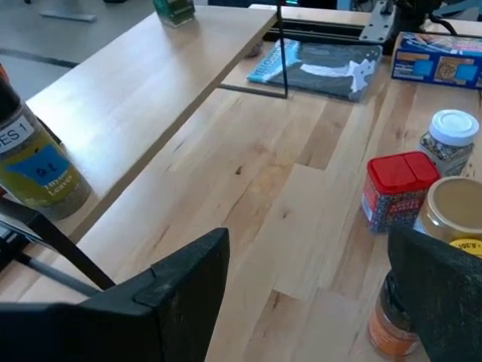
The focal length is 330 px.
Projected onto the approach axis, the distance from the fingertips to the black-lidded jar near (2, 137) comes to eighty-nine millimetres.
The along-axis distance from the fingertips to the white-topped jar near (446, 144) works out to two hundred thirty millimetres.
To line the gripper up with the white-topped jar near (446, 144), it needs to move one hundred sixty-four millimetres to the right.
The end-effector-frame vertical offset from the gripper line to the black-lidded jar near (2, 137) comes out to seventeen millimetres up.
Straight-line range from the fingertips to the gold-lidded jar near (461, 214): two hundred four millimetres.
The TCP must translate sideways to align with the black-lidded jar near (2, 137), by one hundred seventy millimetres to the left.
